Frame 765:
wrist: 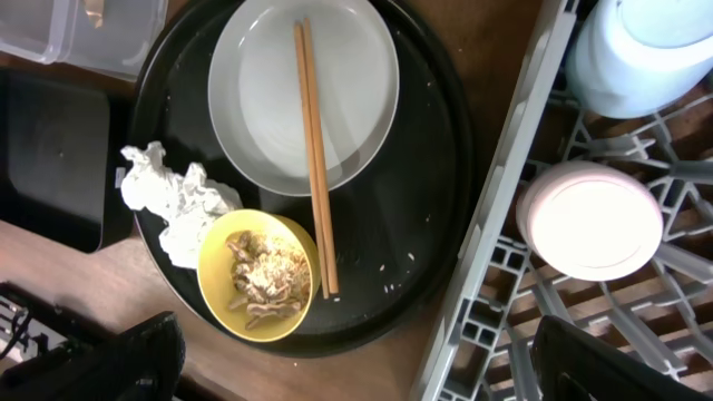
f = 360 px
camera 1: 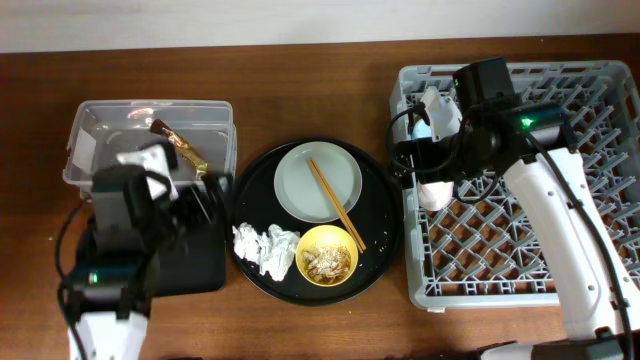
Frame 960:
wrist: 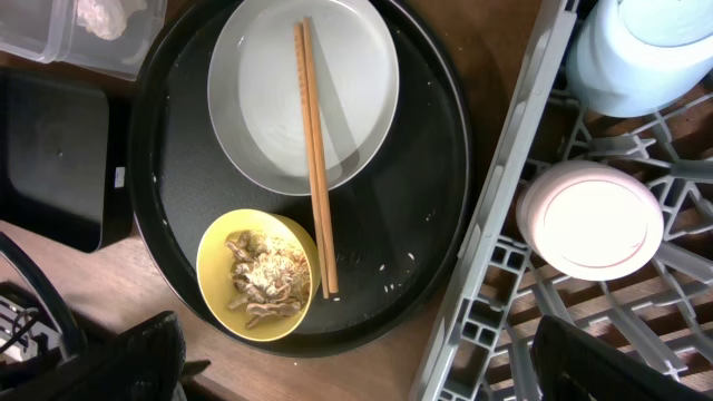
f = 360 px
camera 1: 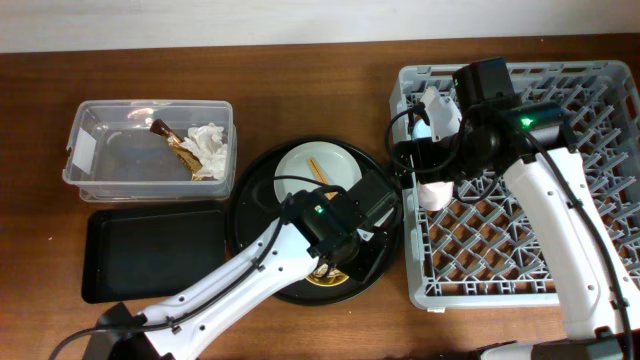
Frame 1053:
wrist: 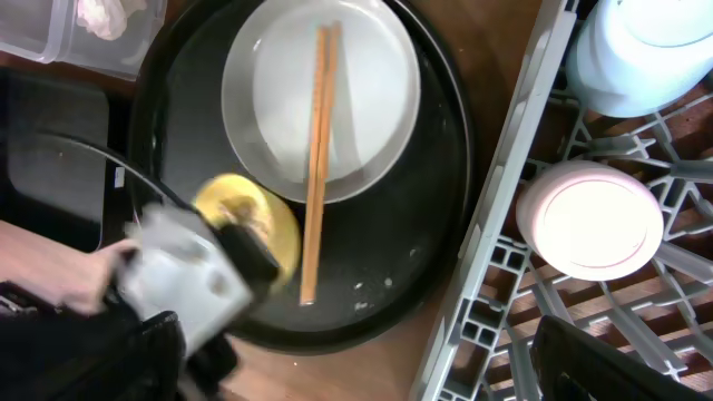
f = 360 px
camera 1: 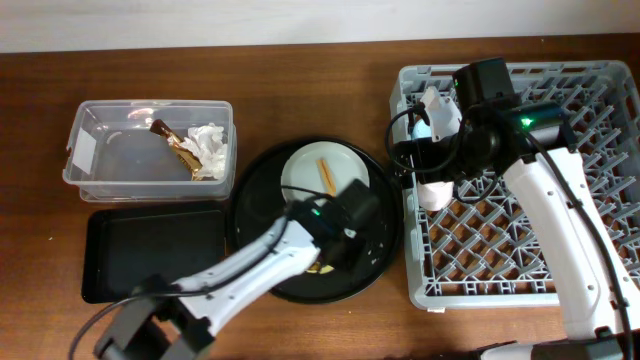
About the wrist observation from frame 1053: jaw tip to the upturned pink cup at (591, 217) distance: 147 millimeters
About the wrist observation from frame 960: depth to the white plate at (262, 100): 348 millimeters
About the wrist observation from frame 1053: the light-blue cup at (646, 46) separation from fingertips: 185 millimeters
